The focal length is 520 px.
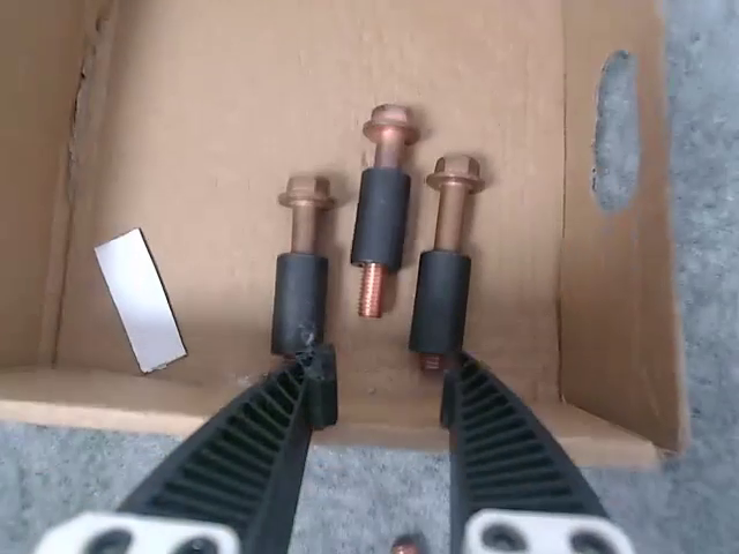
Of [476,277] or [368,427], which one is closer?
[368,427]

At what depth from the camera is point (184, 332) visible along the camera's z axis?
0.191m

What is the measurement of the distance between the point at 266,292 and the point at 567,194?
117 mm

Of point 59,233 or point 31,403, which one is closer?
point 31,403

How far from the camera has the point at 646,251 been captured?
0.138 m

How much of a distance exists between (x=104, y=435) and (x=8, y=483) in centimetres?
3.8

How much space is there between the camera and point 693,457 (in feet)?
0.598

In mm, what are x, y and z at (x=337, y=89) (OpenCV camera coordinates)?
(-17, -74, 205)

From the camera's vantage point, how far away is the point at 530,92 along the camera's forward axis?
0.667ft

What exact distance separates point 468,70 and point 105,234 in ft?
0.501

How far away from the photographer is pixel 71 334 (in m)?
0.190

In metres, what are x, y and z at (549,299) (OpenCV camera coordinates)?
(0.062, 0.008, 0.191)

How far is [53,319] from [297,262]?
0.301ft

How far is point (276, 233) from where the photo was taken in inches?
7.72

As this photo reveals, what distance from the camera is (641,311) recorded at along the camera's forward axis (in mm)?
138

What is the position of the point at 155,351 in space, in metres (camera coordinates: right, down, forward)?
(-0.082, 0.027, 0.189)

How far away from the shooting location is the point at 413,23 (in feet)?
0.686

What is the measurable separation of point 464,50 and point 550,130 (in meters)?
0.047

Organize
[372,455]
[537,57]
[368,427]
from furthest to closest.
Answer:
[537,57] > [372,455] > [368,427]

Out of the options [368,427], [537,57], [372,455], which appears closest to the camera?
[368,427]

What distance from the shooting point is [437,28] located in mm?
209

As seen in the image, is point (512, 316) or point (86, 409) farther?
point (512, 316)

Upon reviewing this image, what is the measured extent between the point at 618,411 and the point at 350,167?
12.4 cm
